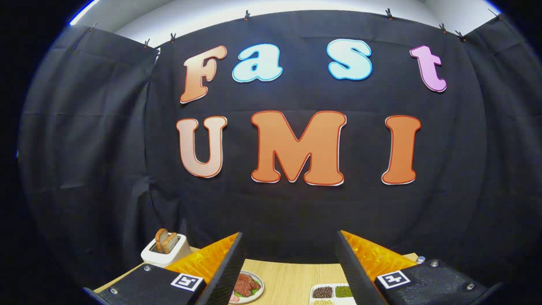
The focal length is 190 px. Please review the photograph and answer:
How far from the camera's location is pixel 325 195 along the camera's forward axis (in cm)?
65.2

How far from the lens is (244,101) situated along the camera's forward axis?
28.67 inches

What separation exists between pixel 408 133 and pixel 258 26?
85.5 cm

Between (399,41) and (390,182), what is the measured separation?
0.708 m

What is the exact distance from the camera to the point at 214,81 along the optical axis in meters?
0.769

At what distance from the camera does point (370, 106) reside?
1.952 feet

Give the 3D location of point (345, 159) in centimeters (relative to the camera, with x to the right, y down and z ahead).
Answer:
(26.2, 2.7, 62.7)

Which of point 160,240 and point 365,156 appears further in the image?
point 365,156

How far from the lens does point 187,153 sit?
32.29 inches

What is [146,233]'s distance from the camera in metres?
0.826

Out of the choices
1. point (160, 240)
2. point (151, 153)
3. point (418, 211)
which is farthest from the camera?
point (151, 153)

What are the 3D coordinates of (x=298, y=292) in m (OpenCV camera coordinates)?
(0.072, 0.513, 0.440)

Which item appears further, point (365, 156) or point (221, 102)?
point (221, 102)

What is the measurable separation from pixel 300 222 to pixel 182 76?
95.9cm

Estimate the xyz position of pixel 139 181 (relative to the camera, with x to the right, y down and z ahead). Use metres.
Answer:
(-0.735, 0.175, 0.843)

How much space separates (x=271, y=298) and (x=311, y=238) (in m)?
0.334

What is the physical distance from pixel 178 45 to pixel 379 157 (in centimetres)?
124.0

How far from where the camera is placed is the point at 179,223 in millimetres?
935

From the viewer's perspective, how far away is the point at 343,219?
25.11 inches

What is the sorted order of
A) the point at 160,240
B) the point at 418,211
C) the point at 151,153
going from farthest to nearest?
the point at 151,153, the point at 418,211, the point at 160,240

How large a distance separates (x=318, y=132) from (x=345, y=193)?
0.271m

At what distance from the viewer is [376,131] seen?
0.593 m

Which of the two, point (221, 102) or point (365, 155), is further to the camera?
point (221, 102)
